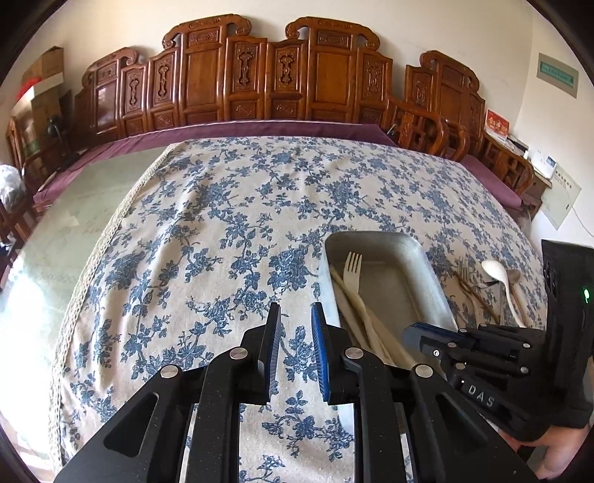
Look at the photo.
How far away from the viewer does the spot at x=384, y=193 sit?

About 41.7 centimeters

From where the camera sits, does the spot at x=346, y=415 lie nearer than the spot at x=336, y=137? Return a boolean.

True

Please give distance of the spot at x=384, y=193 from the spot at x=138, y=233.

About 45.0 centimeters

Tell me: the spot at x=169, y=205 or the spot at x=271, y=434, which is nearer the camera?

The spot at x=271, y=434

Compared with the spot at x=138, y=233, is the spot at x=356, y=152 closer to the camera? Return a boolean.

False

